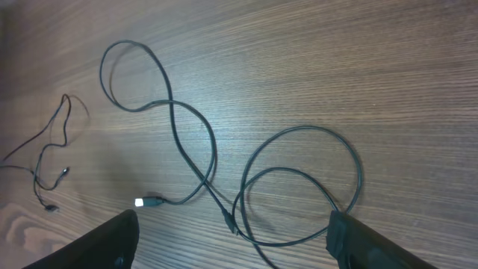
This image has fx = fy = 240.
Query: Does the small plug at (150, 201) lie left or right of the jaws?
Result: Left.
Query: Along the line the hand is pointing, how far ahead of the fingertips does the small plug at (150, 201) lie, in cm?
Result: Approx. 22.5 centimeters.
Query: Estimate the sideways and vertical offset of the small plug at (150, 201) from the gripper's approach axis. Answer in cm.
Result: 13.5 centimeters to the left, then 17.9 centimeters down.
